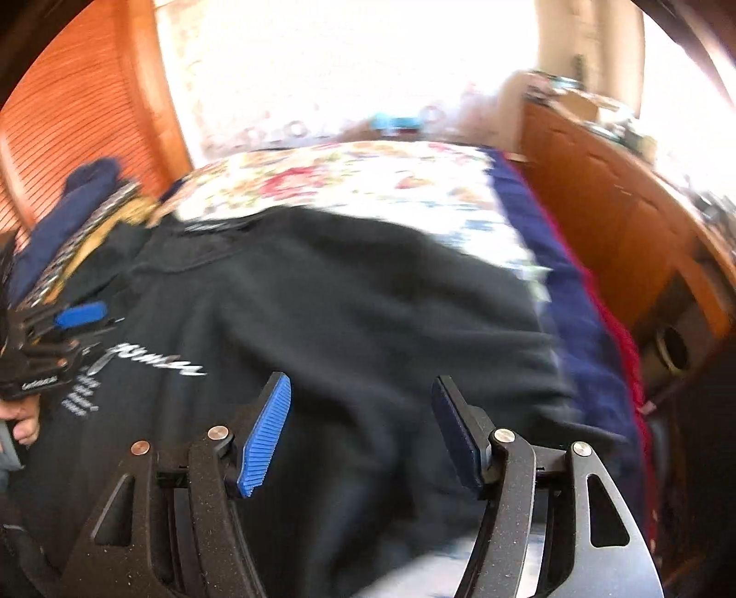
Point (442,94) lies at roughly 1.4 meters from the camera.
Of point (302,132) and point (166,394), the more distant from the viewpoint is point (302,132).
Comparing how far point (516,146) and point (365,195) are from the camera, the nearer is point (365,195).
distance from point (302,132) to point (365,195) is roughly 1.3 meters
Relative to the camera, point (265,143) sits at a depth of 1.7 meters.
